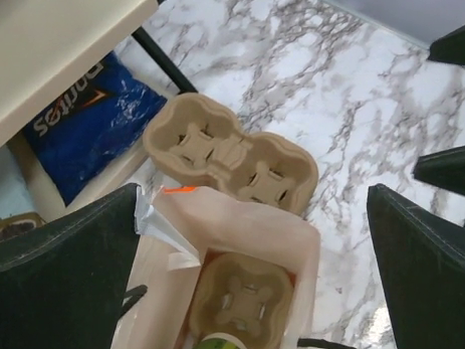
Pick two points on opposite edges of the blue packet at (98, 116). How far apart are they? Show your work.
Real size ≈ 16.6 cm
Edges: (44, 167), (138, 80)
Apparent size = √((138 - 44)² + (167 - 80)²) = 128 px
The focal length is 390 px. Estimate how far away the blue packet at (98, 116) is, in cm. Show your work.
Distance = focal length · real size / apparent size = 390 · 16.6 / 128 = 50.6 cm
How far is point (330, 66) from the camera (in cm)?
63.5
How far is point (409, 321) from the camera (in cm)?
10.7
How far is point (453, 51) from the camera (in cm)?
23.9
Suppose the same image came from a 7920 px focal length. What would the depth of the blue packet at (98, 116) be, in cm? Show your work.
Distance = focal length · real size / apparent size = 7920 · 16.6 / 128 = 1027.1 cm
